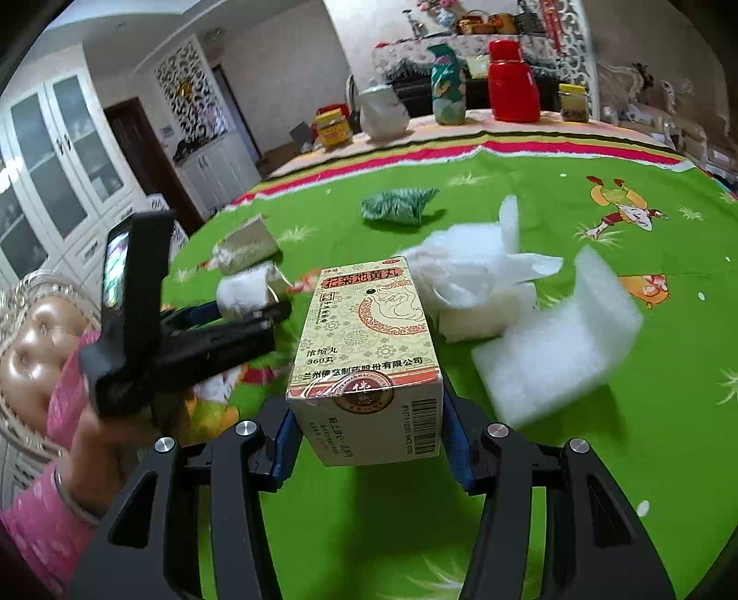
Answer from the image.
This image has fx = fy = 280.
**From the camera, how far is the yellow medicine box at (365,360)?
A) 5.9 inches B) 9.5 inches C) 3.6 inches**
C)

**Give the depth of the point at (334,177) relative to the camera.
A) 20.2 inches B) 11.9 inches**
A)

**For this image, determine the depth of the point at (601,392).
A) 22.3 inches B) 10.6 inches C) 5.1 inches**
C)

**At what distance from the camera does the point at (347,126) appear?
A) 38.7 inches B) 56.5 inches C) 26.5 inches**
C)

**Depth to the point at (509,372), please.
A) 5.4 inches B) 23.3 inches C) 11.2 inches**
A)

